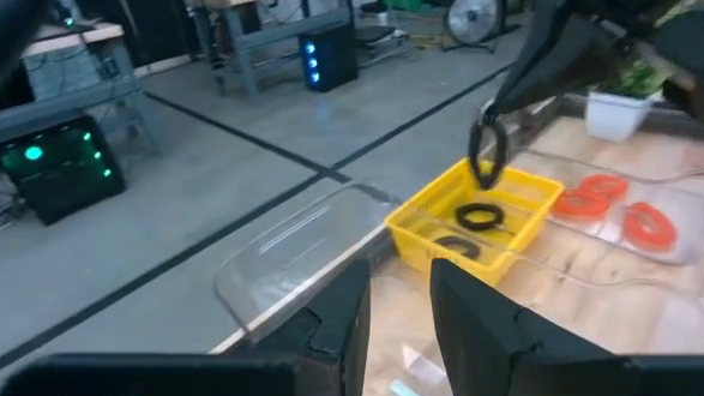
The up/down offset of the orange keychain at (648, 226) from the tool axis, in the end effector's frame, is 99 millimetres down.
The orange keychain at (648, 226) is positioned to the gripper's right.
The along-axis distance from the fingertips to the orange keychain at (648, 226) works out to 281 millimetres.
